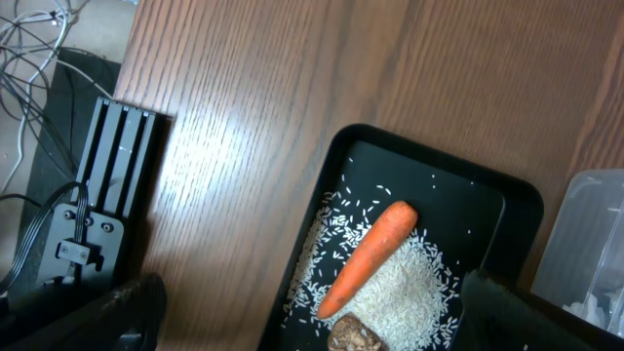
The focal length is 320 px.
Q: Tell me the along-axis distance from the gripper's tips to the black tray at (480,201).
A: 187mm
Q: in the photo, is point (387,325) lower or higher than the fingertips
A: lower
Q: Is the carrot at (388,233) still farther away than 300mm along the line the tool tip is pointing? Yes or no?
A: no
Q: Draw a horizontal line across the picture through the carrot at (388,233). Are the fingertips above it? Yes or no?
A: no
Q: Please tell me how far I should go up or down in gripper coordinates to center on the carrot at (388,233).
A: 95mm down
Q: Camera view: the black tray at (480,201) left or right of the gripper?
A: right
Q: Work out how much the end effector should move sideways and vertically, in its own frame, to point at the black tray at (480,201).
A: 157mm right, then 80mm down
